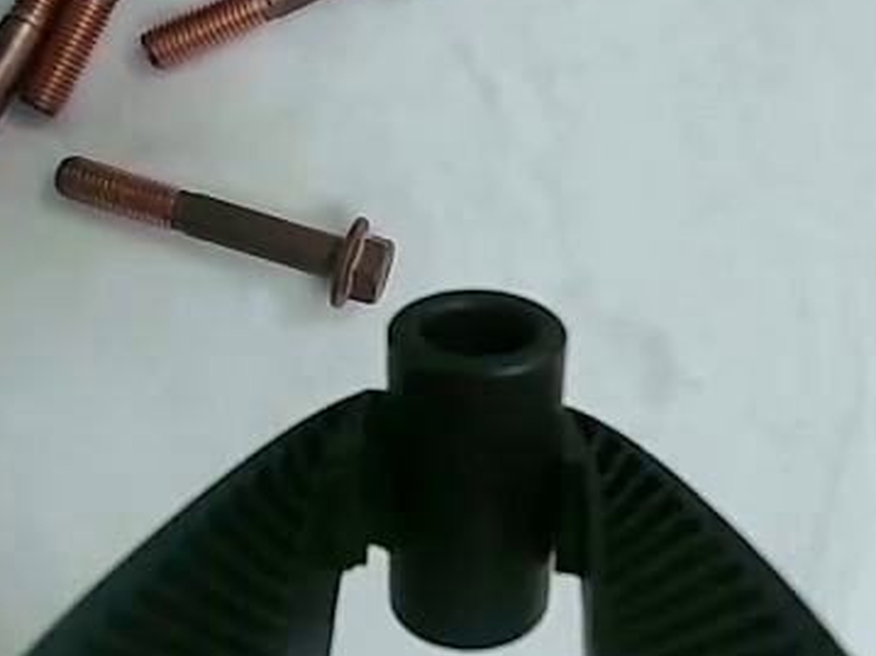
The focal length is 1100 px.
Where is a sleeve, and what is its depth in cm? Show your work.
Position in the image: (474, 510)
Endpoints: (478, 291), (478, 647)
Size in the image = 647 - 291 = 356 px
Actual size ≈ 4.5 cm
Distance from the camera = focal length · actual size / size in the image = 1100 · 4.5 / 356 = 13.9 cm
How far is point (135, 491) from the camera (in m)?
0.238
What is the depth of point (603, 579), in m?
0.104
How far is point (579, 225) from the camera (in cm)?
25.4
